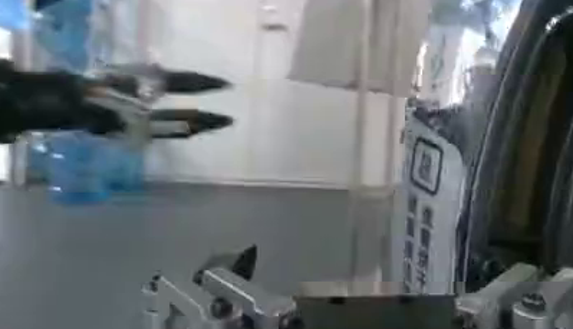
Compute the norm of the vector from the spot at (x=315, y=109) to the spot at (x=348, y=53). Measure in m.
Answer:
~1.80 m.
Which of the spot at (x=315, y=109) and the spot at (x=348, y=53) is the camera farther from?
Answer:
The spot at (x=315, y=109).
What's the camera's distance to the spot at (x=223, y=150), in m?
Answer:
~3.18 m.
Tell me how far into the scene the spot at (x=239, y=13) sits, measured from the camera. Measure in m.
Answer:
~3.05 m.
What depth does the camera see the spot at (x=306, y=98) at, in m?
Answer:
~3.17 m.
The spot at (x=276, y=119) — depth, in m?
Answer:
~3.18 m.
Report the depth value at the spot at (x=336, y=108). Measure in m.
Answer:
~3.19 m.
